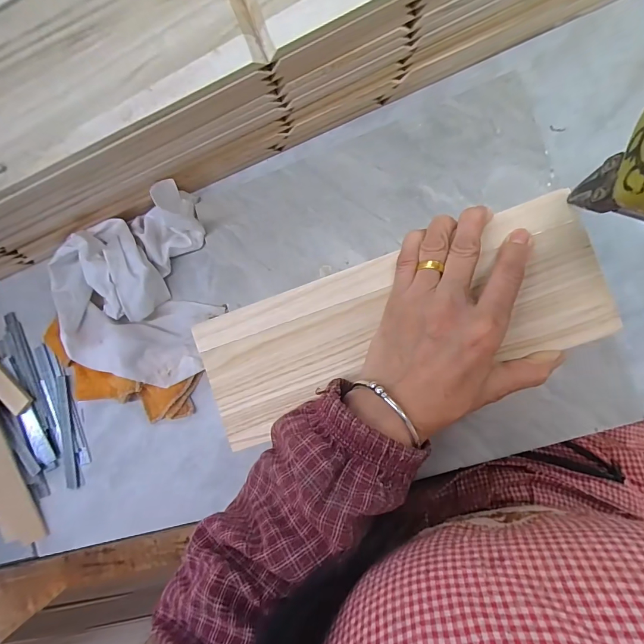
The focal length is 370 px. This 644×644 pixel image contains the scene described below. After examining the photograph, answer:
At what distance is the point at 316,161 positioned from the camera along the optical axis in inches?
12.98

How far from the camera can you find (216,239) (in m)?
0.346

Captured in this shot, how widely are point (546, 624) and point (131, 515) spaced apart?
371mm

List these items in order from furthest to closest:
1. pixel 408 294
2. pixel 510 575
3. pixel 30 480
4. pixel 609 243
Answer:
pixel 30 480 → pixel 609 243 → pixel 408 294 → pixel 510 575

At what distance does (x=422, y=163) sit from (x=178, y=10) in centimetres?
20.4

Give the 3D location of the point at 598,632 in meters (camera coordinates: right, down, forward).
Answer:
(0.098, 0.110, 0.130)

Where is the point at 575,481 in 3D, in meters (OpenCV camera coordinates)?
(0.207, 0.130, 0.301)

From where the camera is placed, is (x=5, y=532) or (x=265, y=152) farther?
(x=5, y=532)

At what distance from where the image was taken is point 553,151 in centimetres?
30.6

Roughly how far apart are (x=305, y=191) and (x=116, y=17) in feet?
0.557

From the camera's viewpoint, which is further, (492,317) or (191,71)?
(191,71)

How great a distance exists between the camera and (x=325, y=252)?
1.087ft

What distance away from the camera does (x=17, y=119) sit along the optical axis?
0.808 feet

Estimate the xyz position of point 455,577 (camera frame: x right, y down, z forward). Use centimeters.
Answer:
(5.9, 11.2, 16.2)

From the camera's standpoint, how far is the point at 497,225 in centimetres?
24.9

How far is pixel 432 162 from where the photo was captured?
31.4 cm

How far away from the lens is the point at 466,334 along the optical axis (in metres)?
0.206

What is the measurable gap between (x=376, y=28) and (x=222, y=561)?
1.124ft

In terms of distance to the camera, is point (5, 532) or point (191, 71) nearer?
point (191, 71)

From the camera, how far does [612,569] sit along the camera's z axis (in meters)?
0.146

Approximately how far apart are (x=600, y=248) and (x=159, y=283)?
1.249 ft

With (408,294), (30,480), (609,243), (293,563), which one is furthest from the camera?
(30,480)

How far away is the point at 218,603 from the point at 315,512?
7.8 centimetres
